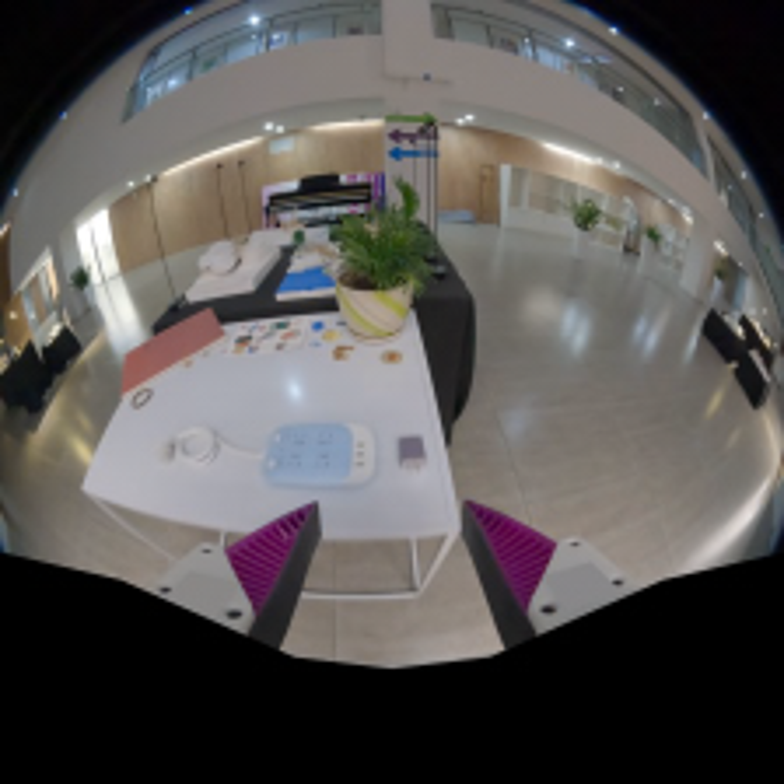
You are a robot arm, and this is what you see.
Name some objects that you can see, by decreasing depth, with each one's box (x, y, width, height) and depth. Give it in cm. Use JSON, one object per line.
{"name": "potted green plant", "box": [570, 200, 32, 59], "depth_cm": 340.6}
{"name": "blue folded cloth", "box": [276, 270, 60, 28], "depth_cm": 100.1}
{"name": "red folder", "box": [122, 308, 102, 88], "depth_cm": 78.6}
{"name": "sticker sheet", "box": [220, 318, 88, 39], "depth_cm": 77.4}
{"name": "potted green plant", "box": [336, 178, 102, 162], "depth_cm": 57.6}
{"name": "blue power strip", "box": [262, 424, 112, 62], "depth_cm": 45.7}

